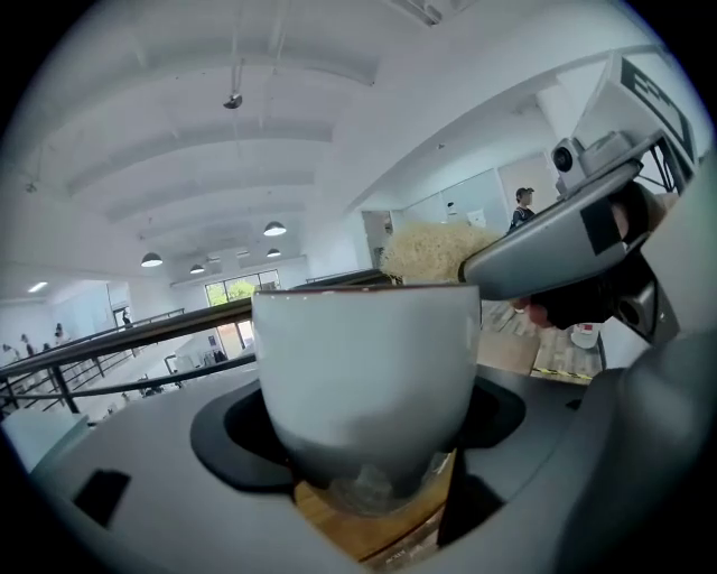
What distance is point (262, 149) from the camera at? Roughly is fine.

2.5 m

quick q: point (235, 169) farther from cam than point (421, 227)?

yes

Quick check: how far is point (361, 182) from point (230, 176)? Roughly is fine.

2.9 m

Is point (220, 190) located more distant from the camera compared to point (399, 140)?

yes

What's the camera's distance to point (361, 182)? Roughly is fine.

2.5 m

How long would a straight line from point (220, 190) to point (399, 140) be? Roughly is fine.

3.9 m

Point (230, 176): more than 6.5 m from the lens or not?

no

